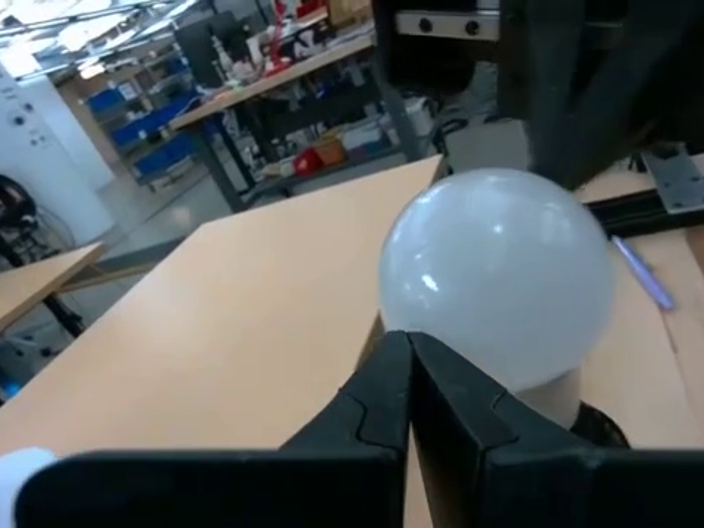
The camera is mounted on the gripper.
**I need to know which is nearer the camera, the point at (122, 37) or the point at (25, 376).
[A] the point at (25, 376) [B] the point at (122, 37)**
[A] the point at (25, 376)

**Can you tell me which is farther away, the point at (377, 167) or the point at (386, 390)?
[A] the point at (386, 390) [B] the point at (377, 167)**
[B] the point at (377, 167)

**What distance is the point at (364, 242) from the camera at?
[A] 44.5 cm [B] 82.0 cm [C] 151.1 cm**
[B] 82.0 cm

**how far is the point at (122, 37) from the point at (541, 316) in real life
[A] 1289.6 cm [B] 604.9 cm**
[B] 604.9 cm

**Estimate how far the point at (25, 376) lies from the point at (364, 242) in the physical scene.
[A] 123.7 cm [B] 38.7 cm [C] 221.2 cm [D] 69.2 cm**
[A] 123.7 cm

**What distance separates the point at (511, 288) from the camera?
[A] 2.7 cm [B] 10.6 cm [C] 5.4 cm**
[B] 10.6 cm

